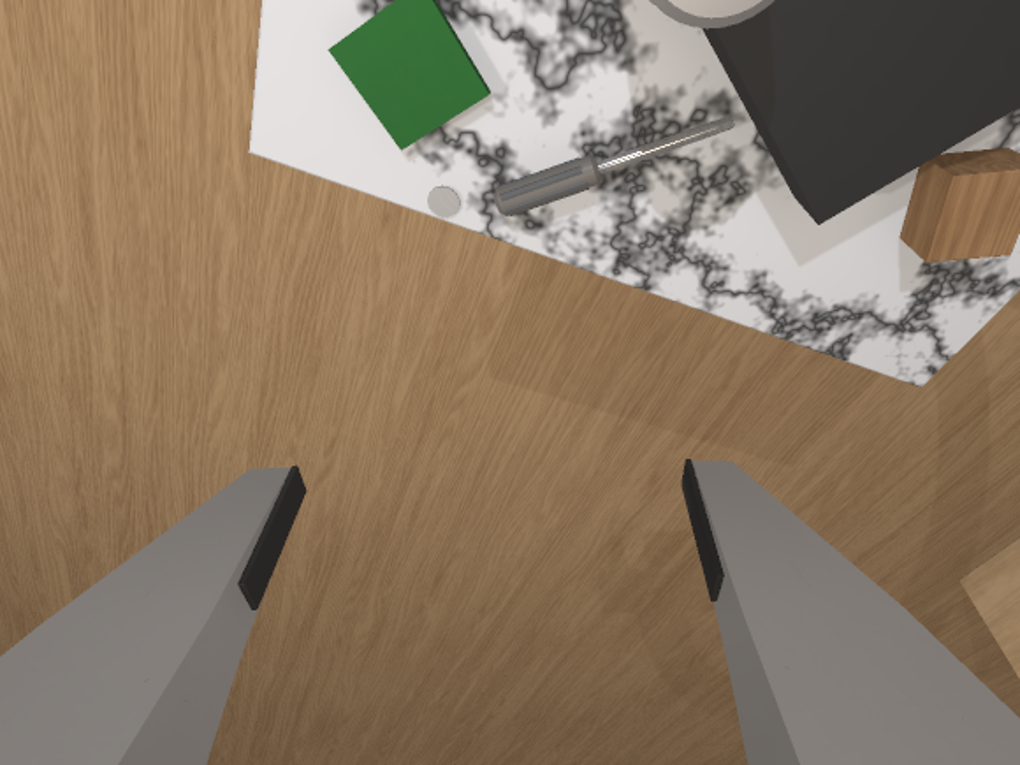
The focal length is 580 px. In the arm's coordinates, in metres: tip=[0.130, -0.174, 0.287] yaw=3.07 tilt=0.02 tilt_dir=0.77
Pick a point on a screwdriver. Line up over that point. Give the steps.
Screwdriver: at (590, 171)
Spot straight below the gripper: (532, 90)
Offset right in the picture ≈ 0.034 m
Offset up in the picture ≈ -0.043 m
Picture right, in the arm's axes = (cos(yaw), sin(yaw)) = (cos(3.07), sin(3.07)) = (-0.997, 0.072)
Picture up, in the arm's axes = (-sin(yaw), cos(yaw)) = (-0.072, -0.997)
Move = offset right × picture right + offset up × picture up = 0.034 × (-0.997, 0.072) + (-0.043) × (-0.072, -0.997) = (-0.031, 0.045) m
Goal = tip + move = (0.130, -0.174) + (-0.031, 0.045) = (0.099, -0.129) m
Distance to move = √((-0.031)² + 0.045²) = 0.055 m
Lined up before moving (within 0.02 m)? 0.055 ≥ 0.02, so no
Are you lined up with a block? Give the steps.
Block: at (969, 204)
Spot straight below the gripper: (532, 90)
Offset right in the picture ≈ 0.259 m
Offset up in the picture ≈ -0.058 m
Picture right, in the arm's axes = (cos(yaw), sin(yaw)) = (cos(3.07), sin(3.07)) = (-0.997, 0.072)
Picture up, in the arm's axes = (-sin(yaw), cos(yaw)) = (-0.072, -0.997)
Move = offset right × picture right + offset up × picture up = 0.259 × (-0.997, 0.072) + (-0.058) × (-0.072, -0.997) = (-0.254, 0.076) m
Goal = tip + move = (0.130, -0.174) + (-0.254, 0.076) = (-0.124, -0.098) m
Distance to move = √((-0.254)² + 0.076²) = 0.265 m
Lined up (within 0.02 m)? 0.265 ≥ 0.02, so no
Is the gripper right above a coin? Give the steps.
Coin: at (444, 201)
Spot straight below the gripper: (532, 90)
Offset right in the picture ≈ -0.060 m
Offset up in the picture ≈ -0.068 m
Picture right, in the arm's axes = (cos(yaw), sin(yaw)) = (cos(3.07), sin(3.07)) = (-0.997, 0.072)
Picture up, in the arm's axes = (-sin(yaw), cos(yaw)) = (-0.072, -0.997)
Move = offset right × picture right + offset up × picture up = -0.060 × (-0.997, 0.072) + (-0.068) × (-0.072, -0.997) = (0.065, 0.063) m
Goal = tip + move = (0.130, -0.174) + (0.065, 0.063) = (0.195, -0.111) m
Distance to move = √(0.065² + 0.063²) = 0.091 m
Lined up (within 0.02 m)? 0.091 ≥ 0.02, so no
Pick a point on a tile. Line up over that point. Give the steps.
Tile: at (410, 67)
Spot straight below the gripper: (532, 90)
Offset right in the picture ≈ -0.068 m
Offset up in the picture ≈ 0.014 m
Picture right, in the arm's axes = (cos(yaw), sin(yaw)) = (cos(3.07), sin(3.07)) = (-0.997, 0.072)
Picture up, in the arm's axes = (-sin(yaw), cos(yaw)) = (-0.072, -0.997)
Move = offset right × picture right + offset up × picture up = -0.068 × (-0.997, 0.072) + 0.014 × (-0.072, -0.997) = (0.067, -0.019) m
Goal = tip + move = (0.130, -0.174) + (0.067, -0.019) = (0.197, -0.193) m
Distance to move = √(0.067² + (-0.019)²) = 0.070 m
Lined up before moving (within 0.02 m)? 0.070 ≥ 0.02, so no
